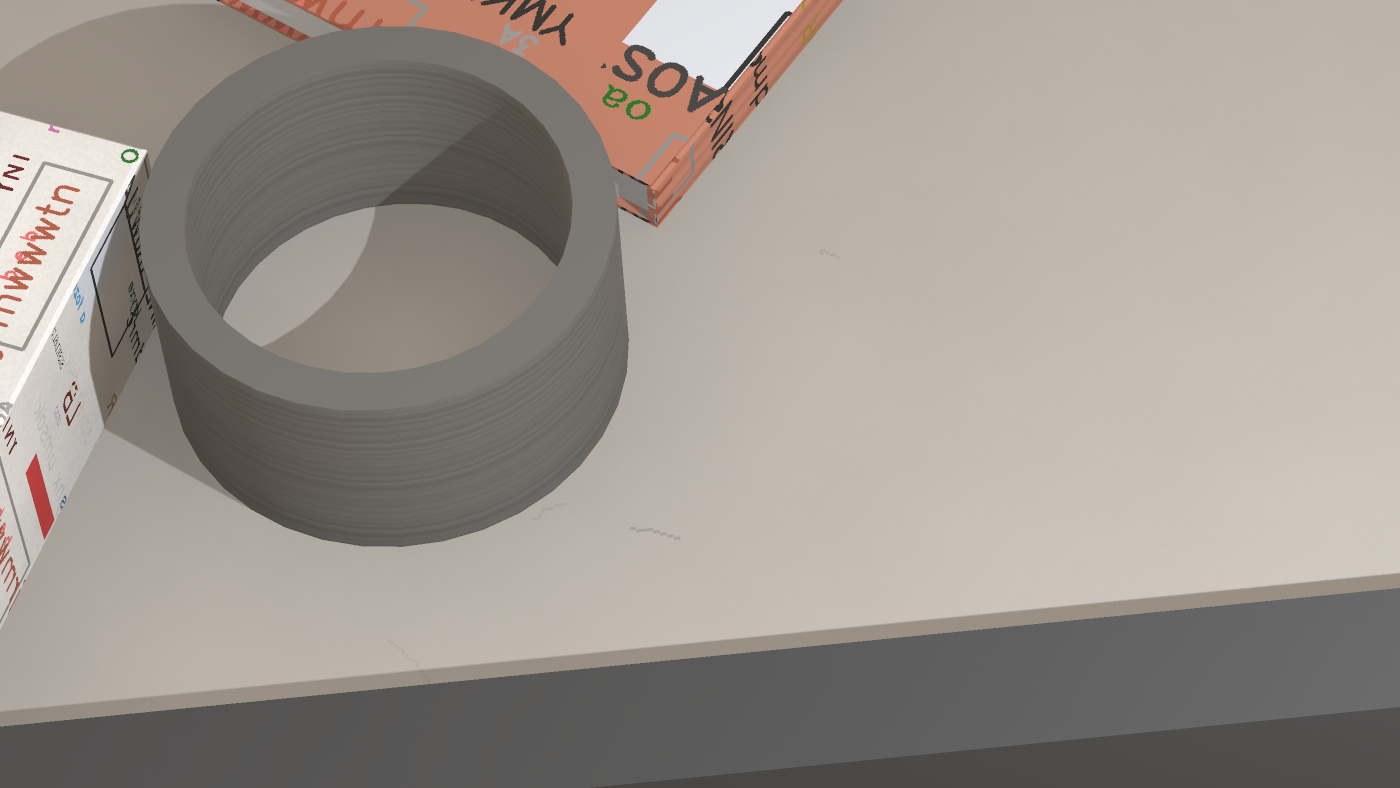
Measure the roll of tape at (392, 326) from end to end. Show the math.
True span ≈ 10.5 cm
Endpoints: (352, 29), (422, 543)
Apparent span = sqrt((422 - 352)^2 + (543 - 29)^2) = 519 px
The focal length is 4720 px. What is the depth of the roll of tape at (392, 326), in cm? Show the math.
Distance from the camera = focal length * true span / apparent span = 4720 * 10.5 / 519 = 95.5 cm
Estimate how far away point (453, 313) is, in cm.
96.3
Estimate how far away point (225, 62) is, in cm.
100.3
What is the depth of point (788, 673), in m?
0.688
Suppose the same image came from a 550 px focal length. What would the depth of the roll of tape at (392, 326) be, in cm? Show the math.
Distance from the camera = focal length * true span / apparent span = 550 * 10.5 / 519 = 11.1 cm
